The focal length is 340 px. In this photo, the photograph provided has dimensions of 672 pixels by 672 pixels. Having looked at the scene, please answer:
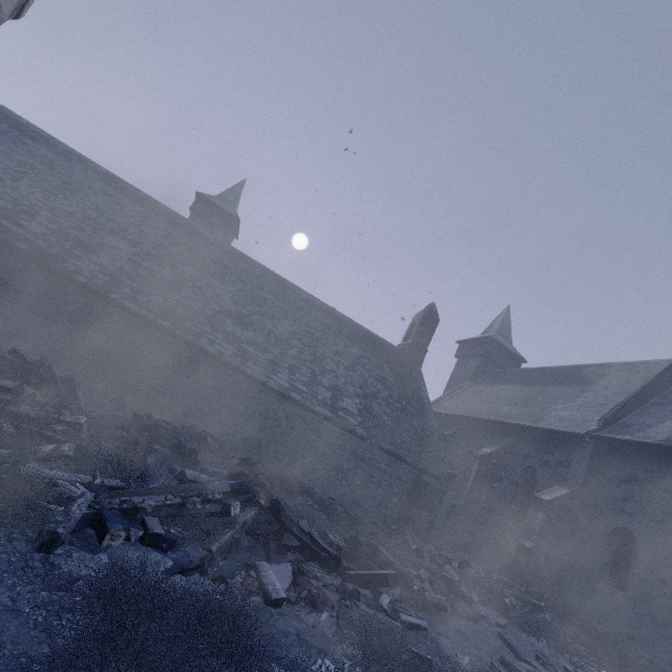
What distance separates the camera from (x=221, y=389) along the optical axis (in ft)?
40.7

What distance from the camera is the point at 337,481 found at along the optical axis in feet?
43.2

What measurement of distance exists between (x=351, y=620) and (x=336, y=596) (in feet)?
2.62

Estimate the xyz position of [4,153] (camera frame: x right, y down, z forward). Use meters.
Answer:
(-14.43, -7.93, 14.63)

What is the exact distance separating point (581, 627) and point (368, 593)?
35.2ft

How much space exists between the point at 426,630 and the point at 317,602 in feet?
8.57

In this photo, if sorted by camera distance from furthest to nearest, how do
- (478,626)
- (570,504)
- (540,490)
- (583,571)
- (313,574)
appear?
(540,490) > (570,504) > (583,571) > (478,626) > (313,574)

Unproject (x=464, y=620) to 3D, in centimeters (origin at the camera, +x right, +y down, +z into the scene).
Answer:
(296, 653, 772)

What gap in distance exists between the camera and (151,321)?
38.9ft

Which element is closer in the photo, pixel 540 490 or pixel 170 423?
pixel 170 423

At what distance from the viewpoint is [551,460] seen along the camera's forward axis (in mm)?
15133

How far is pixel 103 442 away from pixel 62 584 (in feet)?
12.0

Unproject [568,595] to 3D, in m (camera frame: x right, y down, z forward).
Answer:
(8.47, 9.46, 12.23)

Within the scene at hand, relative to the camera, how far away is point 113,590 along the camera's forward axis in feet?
9.83

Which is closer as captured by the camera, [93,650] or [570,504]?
[93,650]

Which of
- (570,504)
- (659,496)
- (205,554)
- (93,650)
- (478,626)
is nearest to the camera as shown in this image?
(93,650)

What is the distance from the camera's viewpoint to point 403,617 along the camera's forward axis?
589cm

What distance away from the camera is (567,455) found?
14.6 meters

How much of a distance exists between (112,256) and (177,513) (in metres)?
12.1

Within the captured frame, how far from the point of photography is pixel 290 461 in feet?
41.9

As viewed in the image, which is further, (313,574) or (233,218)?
(233,218)

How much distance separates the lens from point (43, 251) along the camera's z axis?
1152cm

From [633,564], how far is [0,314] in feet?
73.5
